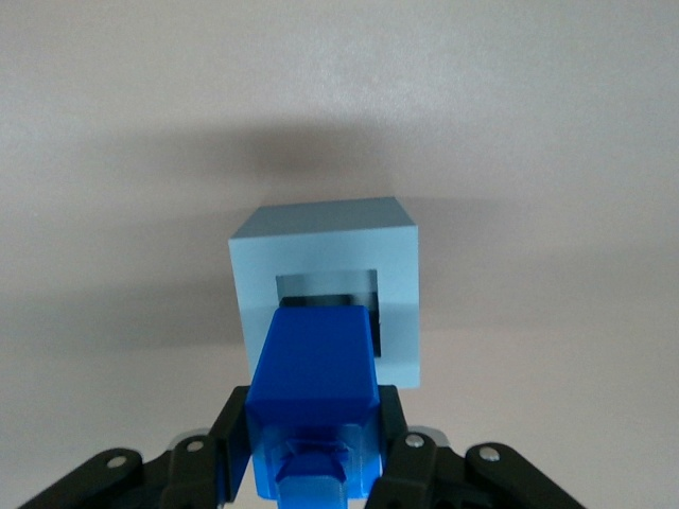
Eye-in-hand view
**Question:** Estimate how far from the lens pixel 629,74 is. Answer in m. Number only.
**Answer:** 0.245

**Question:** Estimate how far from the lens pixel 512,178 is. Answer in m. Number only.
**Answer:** 0.264

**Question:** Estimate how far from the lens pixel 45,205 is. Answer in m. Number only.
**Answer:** 0.265

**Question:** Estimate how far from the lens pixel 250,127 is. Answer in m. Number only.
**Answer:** 0.252

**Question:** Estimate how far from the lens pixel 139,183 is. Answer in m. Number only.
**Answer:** 0.262

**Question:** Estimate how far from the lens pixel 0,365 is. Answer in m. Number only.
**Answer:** 0.300

